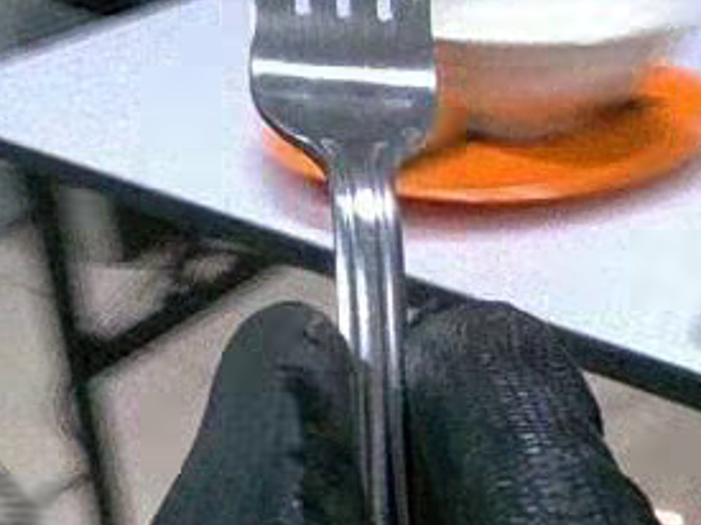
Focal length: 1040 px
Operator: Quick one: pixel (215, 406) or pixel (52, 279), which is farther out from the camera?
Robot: pixel (52, 279)
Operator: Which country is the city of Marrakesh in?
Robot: Marrakesh is in Morocco.
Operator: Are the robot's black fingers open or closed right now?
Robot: Closed around the fork
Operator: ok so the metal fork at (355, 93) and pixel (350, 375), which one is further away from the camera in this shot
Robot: metal fork at (355, 93)
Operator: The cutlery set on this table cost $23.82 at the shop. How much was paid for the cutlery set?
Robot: The cutlery set cost $23.82.
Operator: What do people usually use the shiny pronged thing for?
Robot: Picking up and eating food
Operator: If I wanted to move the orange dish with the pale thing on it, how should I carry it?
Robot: Keep it level and steady
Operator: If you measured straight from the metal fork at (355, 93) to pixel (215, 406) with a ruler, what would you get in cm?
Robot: 5.5
